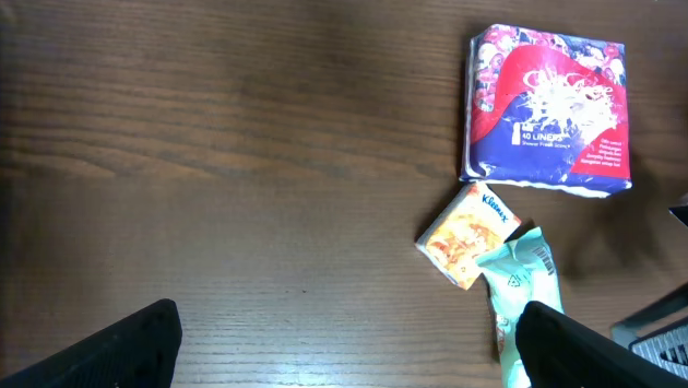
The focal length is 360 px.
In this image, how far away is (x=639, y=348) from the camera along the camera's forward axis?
228mm

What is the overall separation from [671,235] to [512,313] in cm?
19.9

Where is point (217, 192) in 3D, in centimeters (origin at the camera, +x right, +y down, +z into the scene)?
(-10.1, -0.1, 28.5)

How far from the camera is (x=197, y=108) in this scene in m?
0.29

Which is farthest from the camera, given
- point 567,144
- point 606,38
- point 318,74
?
point 606,38

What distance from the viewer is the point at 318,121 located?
30.2cm

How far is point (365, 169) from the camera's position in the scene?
304 mm

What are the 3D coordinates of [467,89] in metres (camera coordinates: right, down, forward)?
(0.104, -0.088, 0.297)

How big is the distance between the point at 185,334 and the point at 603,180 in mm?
350

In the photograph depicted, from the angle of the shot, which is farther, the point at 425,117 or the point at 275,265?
the point at 425,117

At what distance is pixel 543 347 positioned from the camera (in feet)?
0.27

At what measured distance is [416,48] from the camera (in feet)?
1.05

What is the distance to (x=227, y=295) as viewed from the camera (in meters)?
0.28

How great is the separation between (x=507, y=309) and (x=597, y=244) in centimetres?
12.2

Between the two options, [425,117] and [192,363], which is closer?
[192,363]

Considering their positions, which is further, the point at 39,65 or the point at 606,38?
the point at 606,38

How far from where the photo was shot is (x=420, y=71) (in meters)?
0.32

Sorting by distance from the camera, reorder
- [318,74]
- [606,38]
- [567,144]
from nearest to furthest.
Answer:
[567,144] → [318,74] → [606,38]

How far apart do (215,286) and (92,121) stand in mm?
161

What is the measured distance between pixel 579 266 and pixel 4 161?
485 millimetres

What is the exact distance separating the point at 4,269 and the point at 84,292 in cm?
5.7

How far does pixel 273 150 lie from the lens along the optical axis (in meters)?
0.29

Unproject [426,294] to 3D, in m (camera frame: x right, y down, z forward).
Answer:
(0.071, 0.086, 0.302)
